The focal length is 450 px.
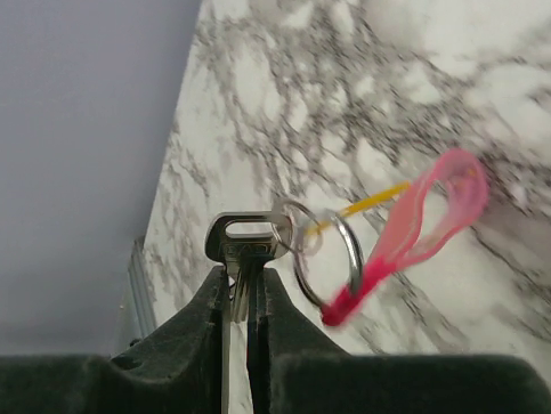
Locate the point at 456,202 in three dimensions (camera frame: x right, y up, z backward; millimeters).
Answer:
(77, 2, -192)

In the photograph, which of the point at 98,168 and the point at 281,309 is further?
the point at 98,168

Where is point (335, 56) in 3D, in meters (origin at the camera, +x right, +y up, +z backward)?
(0.037, 0.092, -0.279)

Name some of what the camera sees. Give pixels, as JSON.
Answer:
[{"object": "light keyring", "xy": [355, 254]}]

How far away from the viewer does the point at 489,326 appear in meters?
0.173

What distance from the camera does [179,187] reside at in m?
0.539

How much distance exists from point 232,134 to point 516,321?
0.299 meters

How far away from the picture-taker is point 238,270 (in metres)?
0.135

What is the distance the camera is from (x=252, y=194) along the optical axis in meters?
0.364

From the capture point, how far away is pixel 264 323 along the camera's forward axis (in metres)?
0.094

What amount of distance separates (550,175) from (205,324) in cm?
13.4

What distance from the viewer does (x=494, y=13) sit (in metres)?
0.184

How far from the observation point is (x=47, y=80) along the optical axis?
21.55 inches

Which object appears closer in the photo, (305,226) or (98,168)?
(305,226)

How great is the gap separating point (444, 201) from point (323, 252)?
0.303ft

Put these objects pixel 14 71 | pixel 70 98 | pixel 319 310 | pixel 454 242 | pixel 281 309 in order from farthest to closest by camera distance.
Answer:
1. pixel 70 98
2. pixel 14 71
3. pixel 319 310
4. pixel 454 242
5. pixel 281 309

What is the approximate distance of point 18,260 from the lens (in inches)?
26.36

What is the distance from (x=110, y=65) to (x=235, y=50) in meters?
0.226
